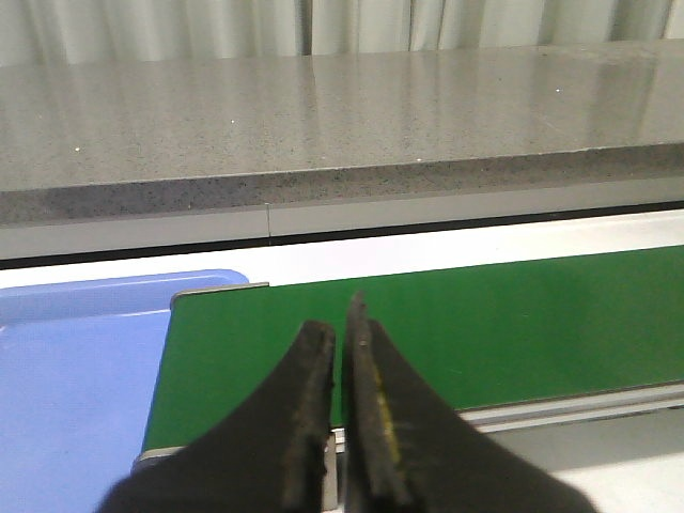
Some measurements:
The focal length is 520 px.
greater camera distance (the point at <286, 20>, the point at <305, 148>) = point at <286, 20>
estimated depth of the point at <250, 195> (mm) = 584
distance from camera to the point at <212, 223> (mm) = 603
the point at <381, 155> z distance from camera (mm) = 614
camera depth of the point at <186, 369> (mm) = 355
